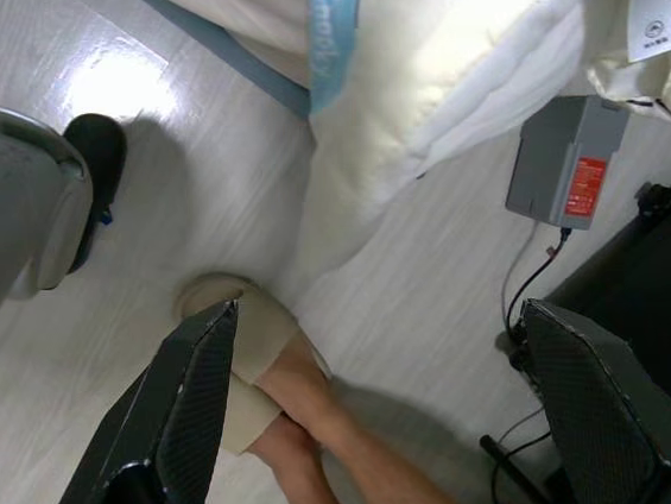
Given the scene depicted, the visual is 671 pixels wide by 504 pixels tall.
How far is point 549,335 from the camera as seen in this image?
0.10 meters

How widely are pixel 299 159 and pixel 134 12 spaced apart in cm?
25.4

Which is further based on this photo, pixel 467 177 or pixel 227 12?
pixel 467 177

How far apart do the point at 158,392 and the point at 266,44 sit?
28.6 centimetres

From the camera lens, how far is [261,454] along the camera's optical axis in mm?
668

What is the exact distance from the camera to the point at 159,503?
68 mm

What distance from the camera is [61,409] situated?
63.7 centimetres

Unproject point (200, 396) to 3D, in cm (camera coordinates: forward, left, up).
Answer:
(8.3, 2.3, -2.5)

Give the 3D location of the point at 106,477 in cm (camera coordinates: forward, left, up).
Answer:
(6.4, 3.1, -3.0)

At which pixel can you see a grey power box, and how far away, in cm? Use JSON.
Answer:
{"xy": [565, 157], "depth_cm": 67.4}

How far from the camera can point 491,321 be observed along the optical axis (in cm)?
79.9

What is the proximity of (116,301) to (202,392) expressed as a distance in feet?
1.95

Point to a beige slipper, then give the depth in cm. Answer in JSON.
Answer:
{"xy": [260, 354], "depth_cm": 62.1}

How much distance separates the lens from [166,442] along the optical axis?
0.228 ft

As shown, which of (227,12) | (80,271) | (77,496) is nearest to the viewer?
(77,496)

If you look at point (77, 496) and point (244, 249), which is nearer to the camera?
point (77, 496)

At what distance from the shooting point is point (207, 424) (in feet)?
0.28

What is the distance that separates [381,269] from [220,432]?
62.7 cm

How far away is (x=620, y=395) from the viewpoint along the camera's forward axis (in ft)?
0.24
